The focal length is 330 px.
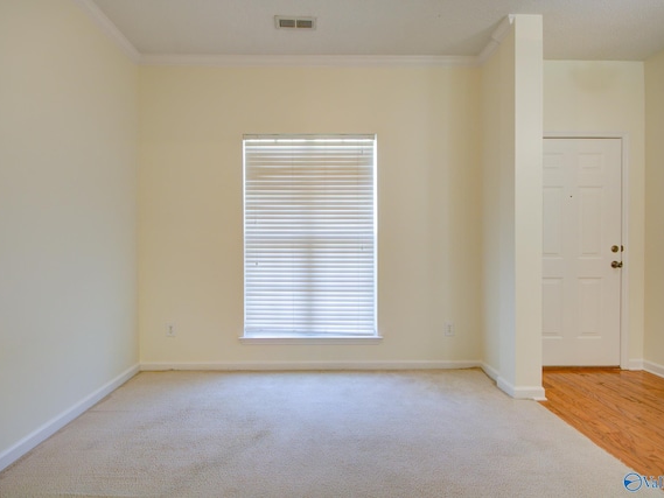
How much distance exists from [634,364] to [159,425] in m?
3.93

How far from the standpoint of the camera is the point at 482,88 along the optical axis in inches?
116

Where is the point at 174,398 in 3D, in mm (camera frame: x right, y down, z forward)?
(-1147, 1084, 2372)

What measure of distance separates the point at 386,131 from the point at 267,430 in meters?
2.50

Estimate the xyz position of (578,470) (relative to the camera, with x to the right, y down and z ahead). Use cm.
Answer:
(120, 108, 166)

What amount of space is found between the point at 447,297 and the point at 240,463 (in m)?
2.09

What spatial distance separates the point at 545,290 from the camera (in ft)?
10.1

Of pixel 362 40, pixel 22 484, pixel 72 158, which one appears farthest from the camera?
pixel 362 40

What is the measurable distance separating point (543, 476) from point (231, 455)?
1.53 metres

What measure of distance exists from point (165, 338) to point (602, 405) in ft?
11.2

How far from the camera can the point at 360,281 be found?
3005 millimetres

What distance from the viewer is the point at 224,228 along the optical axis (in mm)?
2894

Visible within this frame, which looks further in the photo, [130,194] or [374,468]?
[130,194]

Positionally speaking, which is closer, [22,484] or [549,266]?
[22,484]

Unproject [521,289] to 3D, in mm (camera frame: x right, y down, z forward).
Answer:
(1357, 294, 2440)

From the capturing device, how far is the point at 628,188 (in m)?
3.07

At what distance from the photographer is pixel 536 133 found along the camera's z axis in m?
2.42

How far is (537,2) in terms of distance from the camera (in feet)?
7.56

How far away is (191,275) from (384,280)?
1704 millimetres

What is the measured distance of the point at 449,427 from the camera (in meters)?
2.03

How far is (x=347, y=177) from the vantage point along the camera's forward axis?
2975 millimetres

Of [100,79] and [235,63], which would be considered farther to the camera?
[235,63]

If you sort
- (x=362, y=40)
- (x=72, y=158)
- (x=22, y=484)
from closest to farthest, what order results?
(x=22, y=484) < (x=72, y=158) < (x=362, y=40)
